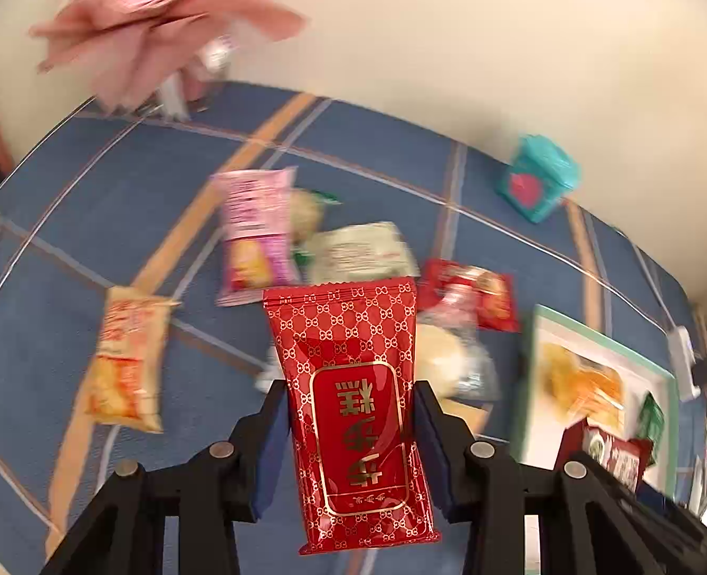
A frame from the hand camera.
**Please tell me whether the red gold-patterned snack pack near 350,398 or the orange bag near 124,361 is farther from the camera.**
The orange bag.

**Which is at a greater distance from the camera, the spot at pixel 260,219 or the spot at pixel 474,250?**
The spot at pixel 474,250.

**Give me the depth of the spot at pixel 279,549. (Unit: inches)**
6.1 inches.

**Would you say the spot at pixel 170,304 sits under 6 inches away from the camera? Write 1 for yes and 0 for no.**
0

**So how far away from us is the spot at pixel 251,459 in this picture (inches)?**
2.8 inches.

